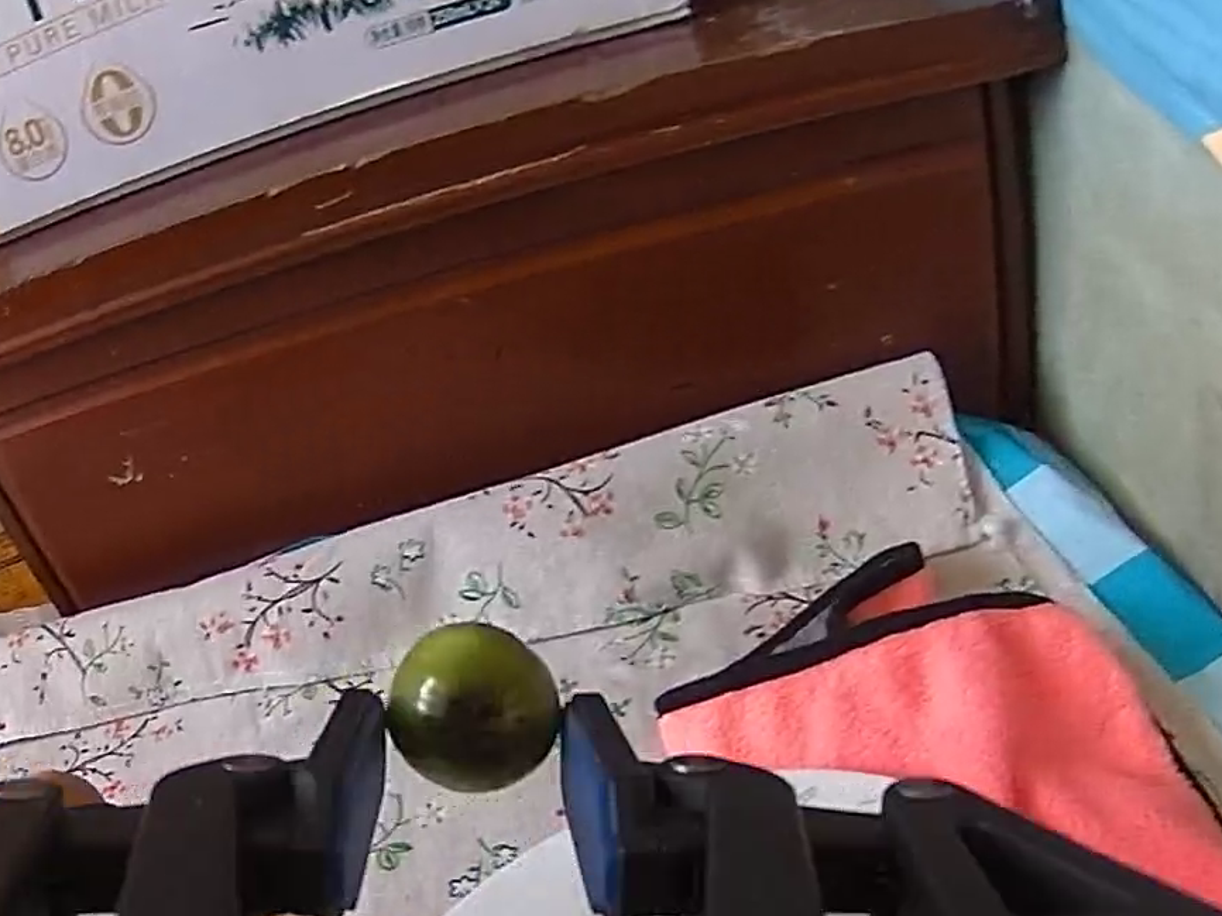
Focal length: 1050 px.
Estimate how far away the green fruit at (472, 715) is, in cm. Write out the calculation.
Actual span ~ 2.3 cm
Endpoints: (472, 623), (472, 792)
Span in pixels = 792 - 623 = 169 px
Distance = focal length * actual span / span in pixels = 1050 * 2.3 / 169 = 14.3 cm
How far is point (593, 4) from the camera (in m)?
0.376
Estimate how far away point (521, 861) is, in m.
0.281
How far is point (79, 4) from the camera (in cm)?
36.7
